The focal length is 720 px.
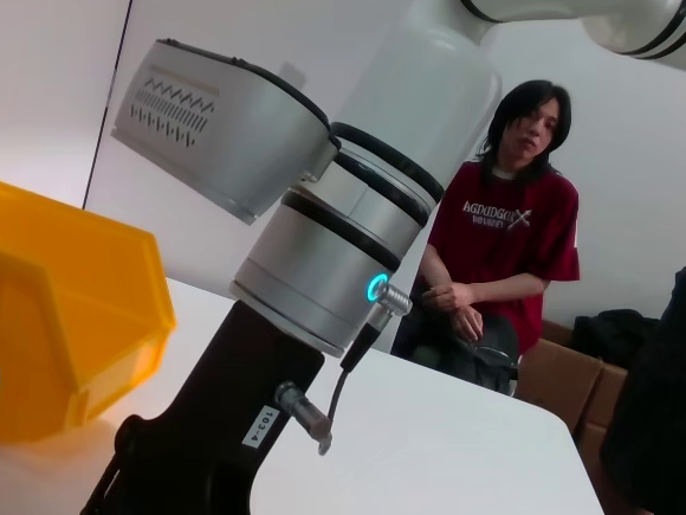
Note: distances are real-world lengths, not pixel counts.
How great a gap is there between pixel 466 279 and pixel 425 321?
181mm

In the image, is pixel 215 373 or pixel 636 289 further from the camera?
pixel 636 289

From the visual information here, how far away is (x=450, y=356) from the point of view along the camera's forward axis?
6.500 feet

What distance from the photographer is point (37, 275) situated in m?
0.39

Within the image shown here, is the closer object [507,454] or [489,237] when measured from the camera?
[507,454]

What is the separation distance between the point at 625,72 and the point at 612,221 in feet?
1.83

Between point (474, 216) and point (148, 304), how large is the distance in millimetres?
1619

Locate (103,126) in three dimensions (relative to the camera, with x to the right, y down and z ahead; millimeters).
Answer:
(-283, -156, 849)

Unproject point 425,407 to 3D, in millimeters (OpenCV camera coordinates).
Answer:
(79, 145, 698)

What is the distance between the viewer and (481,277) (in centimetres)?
210.5

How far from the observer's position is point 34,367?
0.41 m

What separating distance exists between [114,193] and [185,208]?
8.9 centimetres

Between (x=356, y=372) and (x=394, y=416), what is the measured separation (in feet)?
0.29

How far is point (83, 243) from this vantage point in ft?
1.73

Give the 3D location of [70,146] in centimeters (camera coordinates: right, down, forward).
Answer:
(-30.1, -12.3, 79.3)

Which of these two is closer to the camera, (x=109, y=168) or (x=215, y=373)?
(x=215, y=373)

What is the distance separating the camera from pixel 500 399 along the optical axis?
79.4 cm

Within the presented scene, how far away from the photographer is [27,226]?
0.53 m

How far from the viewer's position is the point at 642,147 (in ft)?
9.05

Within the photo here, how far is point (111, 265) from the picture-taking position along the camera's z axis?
0.53 meters

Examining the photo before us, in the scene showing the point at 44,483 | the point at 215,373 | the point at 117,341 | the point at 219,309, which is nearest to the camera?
the point at 215,373

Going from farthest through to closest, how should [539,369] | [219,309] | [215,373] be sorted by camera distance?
[539,369], [219,309], [215,373]

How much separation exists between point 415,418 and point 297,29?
0.44m
